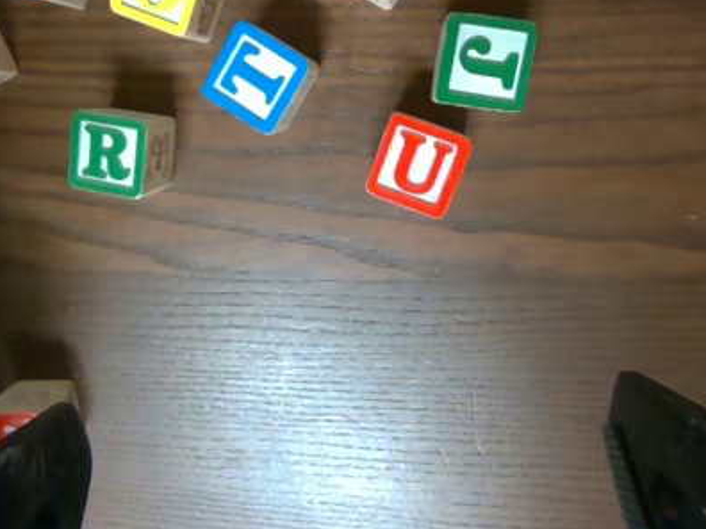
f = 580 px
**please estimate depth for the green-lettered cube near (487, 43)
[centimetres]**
About 19.3 cm.

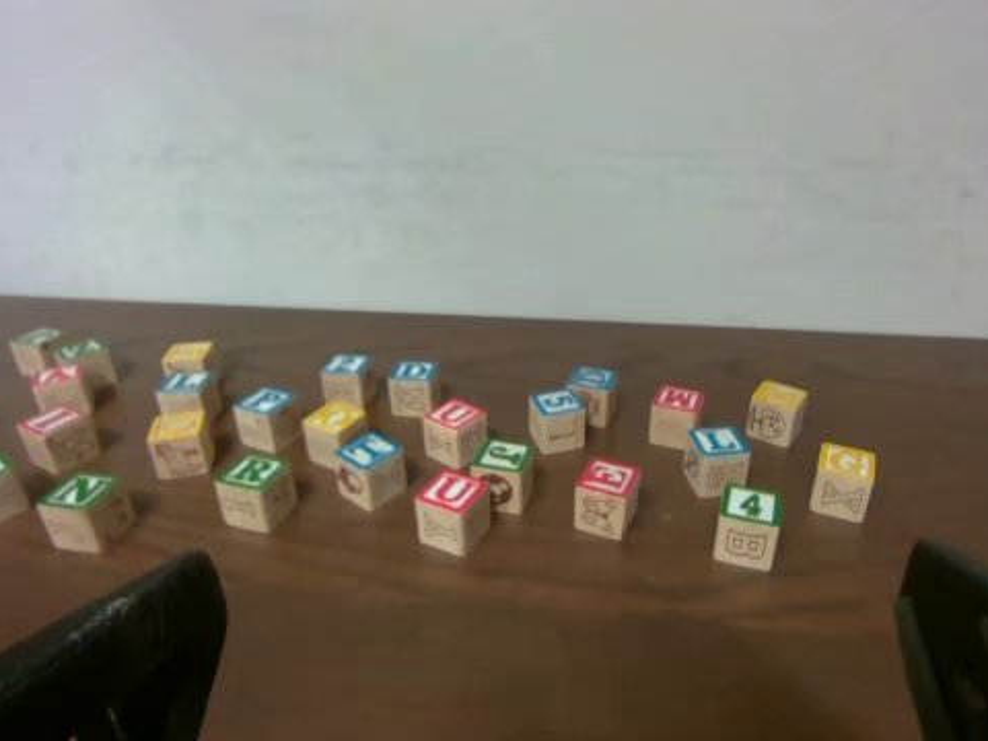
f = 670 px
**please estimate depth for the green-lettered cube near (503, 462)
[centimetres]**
About 38.4 cm.

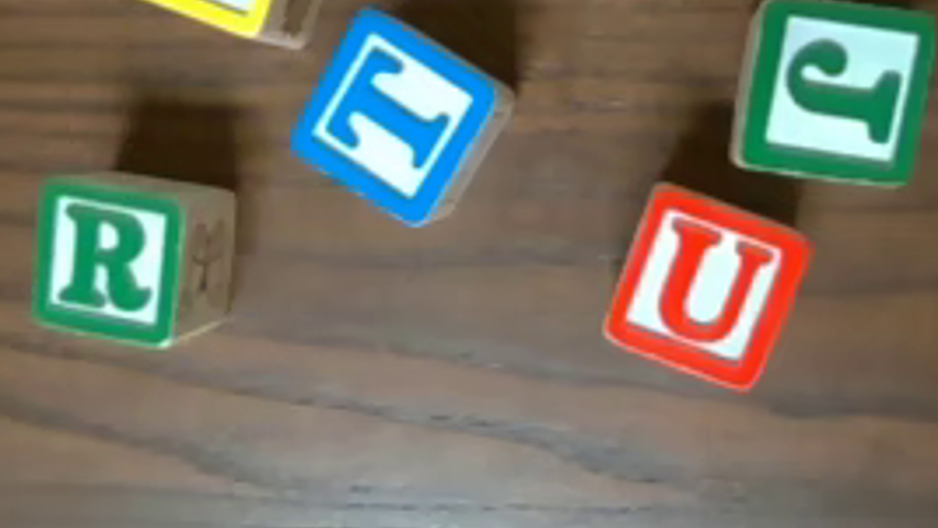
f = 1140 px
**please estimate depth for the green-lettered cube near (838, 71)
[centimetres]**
About 19.8 cm.

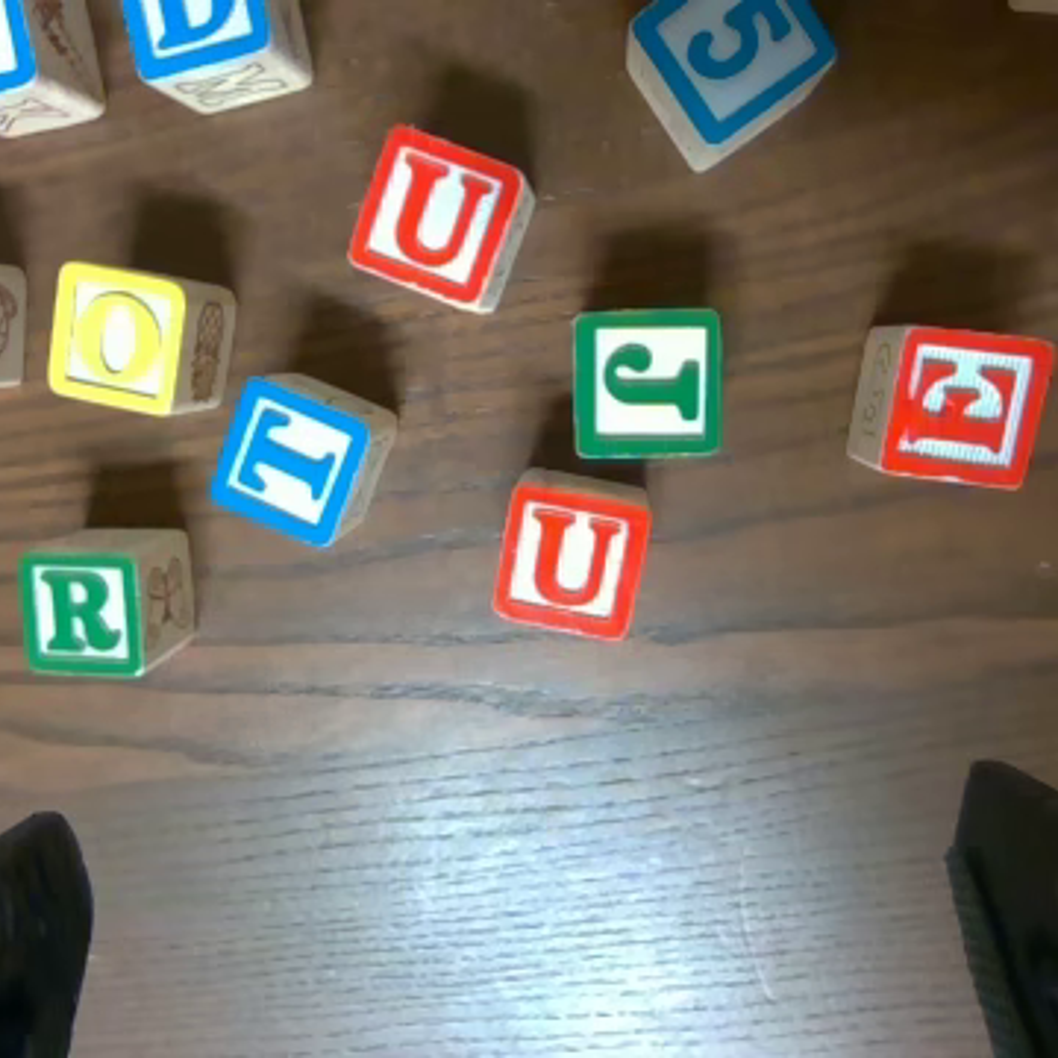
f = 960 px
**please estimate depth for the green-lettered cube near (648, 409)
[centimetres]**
About 20.0 cm.

